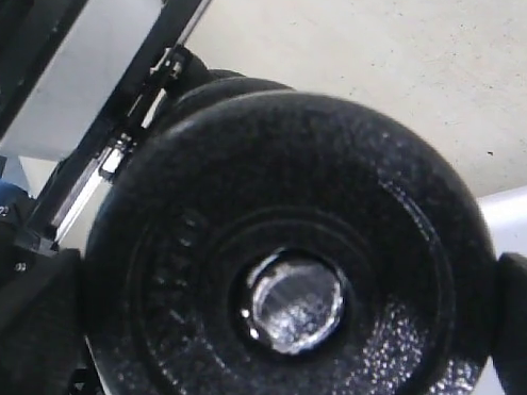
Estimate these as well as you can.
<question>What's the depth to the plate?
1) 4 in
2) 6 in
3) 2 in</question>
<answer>1)</answer>
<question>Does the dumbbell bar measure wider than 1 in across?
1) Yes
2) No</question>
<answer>2)</answer>
